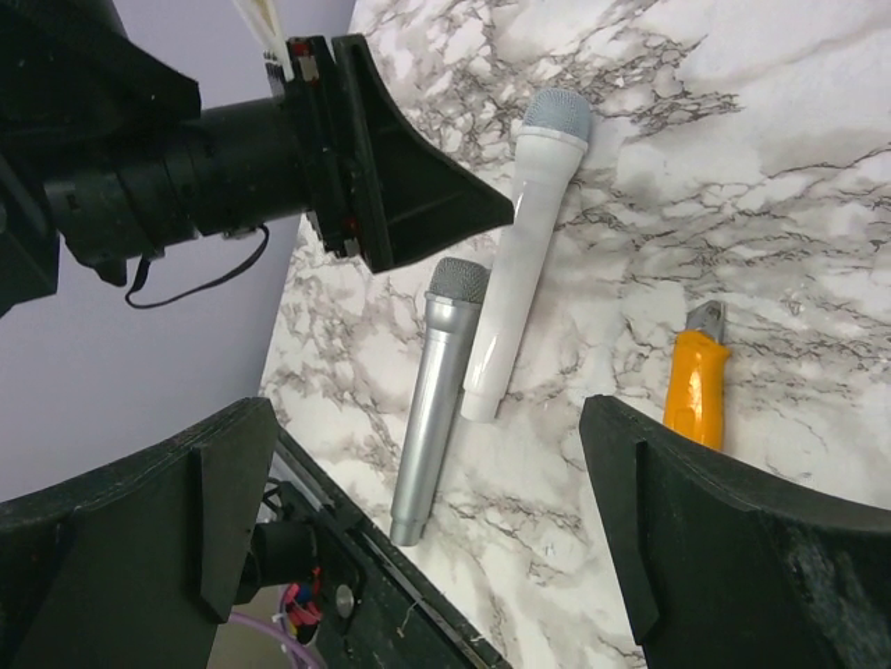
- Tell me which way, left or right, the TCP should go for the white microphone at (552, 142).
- Right.
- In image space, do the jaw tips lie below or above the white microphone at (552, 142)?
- Below.
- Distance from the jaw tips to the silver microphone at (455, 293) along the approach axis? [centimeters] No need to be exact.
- About 20 cm.
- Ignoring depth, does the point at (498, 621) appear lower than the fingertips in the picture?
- Yes.
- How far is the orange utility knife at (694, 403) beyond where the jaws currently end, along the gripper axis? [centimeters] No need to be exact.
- About 7 cm.
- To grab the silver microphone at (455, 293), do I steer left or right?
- Right.
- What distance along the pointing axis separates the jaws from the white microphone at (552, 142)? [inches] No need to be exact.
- About 10 in.
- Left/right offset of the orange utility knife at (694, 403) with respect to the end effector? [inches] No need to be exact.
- Right 5 in.
